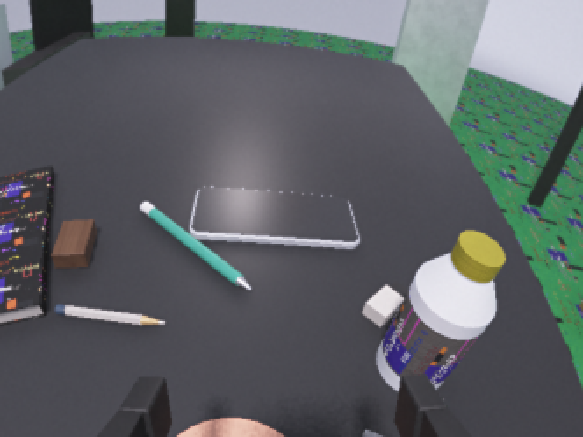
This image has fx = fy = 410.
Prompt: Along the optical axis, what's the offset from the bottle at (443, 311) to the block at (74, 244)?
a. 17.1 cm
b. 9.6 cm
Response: b. 9.6 cm

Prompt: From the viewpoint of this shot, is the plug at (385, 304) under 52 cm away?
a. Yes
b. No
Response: a. Yes

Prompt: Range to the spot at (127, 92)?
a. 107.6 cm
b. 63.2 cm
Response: b. 63.2 cm

